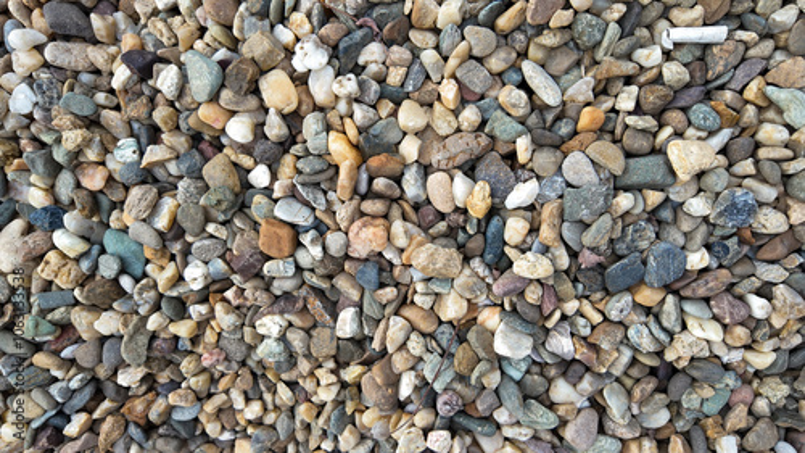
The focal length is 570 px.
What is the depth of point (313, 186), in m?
0.385
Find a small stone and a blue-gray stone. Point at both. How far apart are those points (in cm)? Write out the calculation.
Small stone: pixel (437, 261), depth ≈ 37.2 cm
Blue-gray stone: pixel (646, 173), depth ≈ 36.2 cm
Offset in the image plane ≈ 14.5 cm
Depth offset = 37.2 - 36.2 = 1.0 cm
Distance = √(offset in the image plane² + depth offset²) = √(14.5² + 1.0²) = 14.5 cm
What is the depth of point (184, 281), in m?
0.409
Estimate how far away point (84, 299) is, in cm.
40.5
